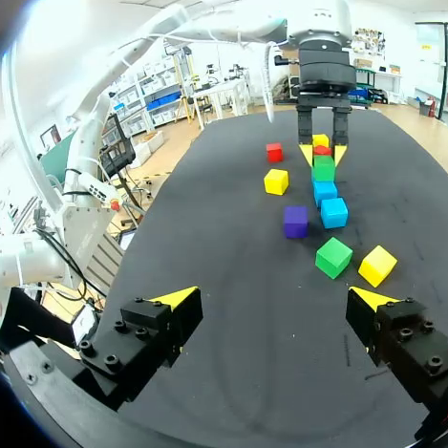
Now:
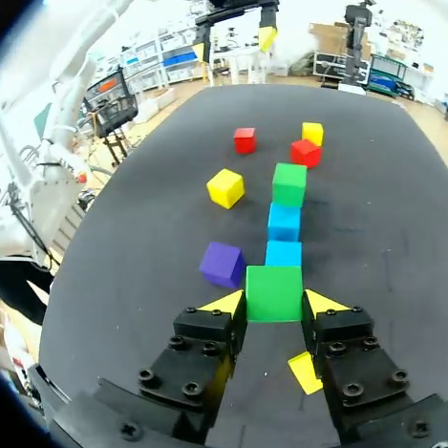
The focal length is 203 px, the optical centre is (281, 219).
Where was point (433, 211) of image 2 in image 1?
[418, 176]
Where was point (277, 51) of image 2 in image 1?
[252, 81]
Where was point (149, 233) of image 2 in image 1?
[220, 221]
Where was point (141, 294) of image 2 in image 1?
[228, 262]
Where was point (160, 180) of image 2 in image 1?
[212, 187]
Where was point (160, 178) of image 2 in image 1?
[212, 186]
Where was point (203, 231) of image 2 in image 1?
[268, 210]
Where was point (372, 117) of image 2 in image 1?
[357, 124]
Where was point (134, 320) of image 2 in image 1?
[224, 283]
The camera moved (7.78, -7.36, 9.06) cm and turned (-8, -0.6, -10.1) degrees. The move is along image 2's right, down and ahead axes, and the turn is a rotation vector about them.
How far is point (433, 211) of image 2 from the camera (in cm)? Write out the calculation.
In image 1: (418, 176)
Lens distortion: too large to triangulate
Estimated depth ≈ 24.2 cm
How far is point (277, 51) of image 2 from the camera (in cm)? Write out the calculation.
In image 1: (252, 81)
Lens distortion: too large to triangulate
Estimated depth ≈ 273.0 cm
